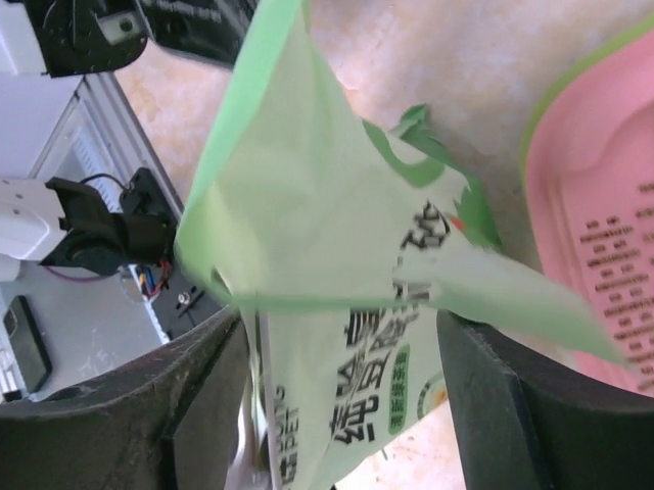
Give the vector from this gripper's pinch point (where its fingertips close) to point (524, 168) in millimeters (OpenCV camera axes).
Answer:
(104, -65, 94)

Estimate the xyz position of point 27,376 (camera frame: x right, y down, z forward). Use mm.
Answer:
(-491, 216, 758)

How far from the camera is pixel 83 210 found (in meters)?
0.465

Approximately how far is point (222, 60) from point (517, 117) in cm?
23.5

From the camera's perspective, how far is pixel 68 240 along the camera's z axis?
17.75 inches

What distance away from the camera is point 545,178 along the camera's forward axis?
231mm

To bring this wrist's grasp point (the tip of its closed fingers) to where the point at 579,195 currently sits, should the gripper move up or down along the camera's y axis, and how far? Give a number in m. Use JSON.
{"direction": "up", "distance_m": 0.047}

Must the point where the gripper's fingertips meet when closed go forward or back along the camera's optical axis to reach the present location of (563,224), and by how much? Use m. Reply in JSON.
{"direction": "forward", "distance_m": 0.079}

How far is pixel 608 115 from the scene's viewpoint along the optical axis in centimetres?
20.6

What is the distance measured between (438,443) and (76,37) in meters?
0.399

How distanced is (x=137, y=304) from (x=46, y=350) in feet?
0.850

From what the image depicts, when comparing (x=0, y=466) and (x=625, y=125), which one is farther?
(x=625, y=125)

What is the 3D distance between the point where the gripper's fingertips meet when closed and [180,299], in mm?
443

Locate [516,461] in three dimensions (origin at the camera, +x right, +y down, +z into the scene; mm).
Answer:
(35, 40, 78)

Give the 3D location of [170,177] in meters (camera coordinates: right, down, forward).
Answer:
(-0.199, -0.087, 0.580)

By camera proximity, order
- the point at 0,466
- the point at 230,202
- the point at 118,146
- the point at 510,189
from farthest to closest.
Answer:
1. the point at 118,146
2. the point at 510,189
3. the point at 230,202
4. the point at 0,466

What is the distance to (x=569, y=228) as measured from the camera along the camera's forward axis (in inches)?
8.88

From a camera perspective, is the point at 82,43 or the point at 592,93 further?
the point at 82,43

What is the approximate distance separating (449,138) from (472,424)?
30.0 cm

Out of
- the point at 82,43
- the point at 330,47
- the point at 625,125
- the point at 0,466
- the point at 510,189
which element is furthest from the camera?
the point at 330,47

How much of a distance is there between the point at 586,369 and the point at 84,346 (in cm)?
68.3

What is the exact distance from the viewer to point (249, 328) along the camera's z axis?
5.12 inches

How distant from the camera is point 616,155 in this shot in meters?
0.211

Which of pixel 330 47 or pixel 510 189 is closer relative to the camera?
pixel 510 189

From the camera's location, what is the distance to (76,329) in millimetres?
697

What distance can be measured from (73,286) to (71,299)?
0.022m

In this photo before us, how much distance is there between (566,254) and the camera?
0.228m
